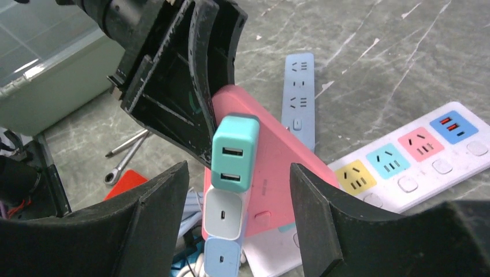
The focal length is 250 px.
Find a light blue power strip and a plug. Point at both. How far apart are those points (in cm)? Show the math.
Light blue power strip: at (298, 94), depth ~ 35.3 cm
Plug: at (235, 138), depth ~ 14.8 cm
Offset in the image plane ~ 9.8 cm
Depth offset = 35.3 - 14.8 = 20.5 cm
Straight-line distance = sqrt(offset in the image plane**2 + depth offset**2) = sqrt(9.8**2 + 20.5**2) = 22.7 cm
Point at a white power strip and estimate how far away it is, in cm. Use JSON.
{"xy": [431, 154], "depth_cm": 27.0}
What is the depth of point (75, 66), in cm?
42.9
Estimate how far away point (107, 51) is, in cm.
44.3
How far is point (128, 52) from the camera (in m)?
0.170
